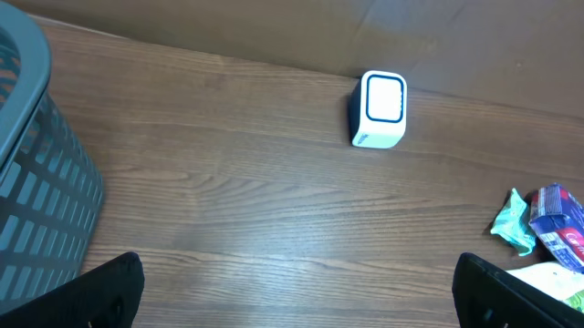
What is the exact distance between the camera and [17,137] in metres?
0.205

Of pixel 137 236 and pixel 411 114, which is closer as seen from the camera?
pixel 137 236

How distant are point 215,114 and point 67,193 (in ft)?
0.890

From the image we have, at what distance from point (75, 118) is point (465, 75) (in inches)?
29.16

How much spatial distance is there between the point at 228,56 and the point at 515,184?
65.2cm

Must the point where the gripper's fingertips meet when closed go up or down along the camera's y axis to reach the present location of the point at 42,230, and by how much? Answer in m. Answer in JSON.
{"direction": "down", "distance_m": 0.031}

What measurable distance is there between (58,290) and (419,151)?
616mm

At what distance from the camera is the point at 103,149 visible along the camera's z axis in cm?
47.3

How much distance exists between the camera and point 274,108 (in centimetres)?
56.6

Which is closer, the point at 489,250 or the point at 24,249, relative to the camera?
the point at 24,249

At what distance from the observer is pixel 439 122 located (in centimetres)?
63.8

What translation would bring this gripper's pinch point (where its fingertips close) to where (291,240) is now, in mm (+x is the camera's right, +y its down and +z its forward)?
(-3, 88, 386)

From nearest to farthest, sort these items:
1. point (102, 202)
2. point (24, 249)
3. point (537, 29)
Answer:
1. point (24, 249)
2. point (102, 202)
3. point (537, 29)

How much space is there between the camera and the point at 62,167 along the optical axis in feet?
0.983

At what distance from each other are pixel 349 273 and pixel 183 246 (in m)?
0.263

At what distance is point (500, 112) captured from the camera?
2.261ft

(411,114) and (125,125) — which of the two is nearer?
(125,125)

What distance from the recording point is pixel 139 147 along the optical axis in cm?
48.6

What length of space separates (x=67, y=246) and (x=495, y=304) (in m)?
0.418

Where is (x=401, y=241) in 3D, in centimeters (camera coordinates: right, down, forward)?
(19.0, 13.5, 51.9)

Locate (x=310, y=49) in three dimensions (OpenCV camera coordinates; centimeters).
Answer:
(3.2, -22.4, 57.5)

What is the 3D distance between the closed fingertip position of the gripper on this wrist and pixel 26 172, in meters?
0.269

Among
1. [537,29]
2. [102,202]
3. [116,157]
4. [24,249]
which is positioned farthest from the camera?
[537,29]

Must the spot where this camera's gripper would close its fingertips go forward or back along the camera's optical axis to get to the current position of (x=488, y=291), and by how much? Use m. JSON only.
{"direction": "back", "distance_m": 0.022}

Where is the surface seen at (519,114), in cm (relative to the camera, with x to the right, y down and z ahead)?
(53.8, -12.1, 70.0)

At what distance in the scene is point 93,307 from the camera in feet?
0.240

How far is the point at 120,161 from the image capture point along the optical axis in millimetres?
472
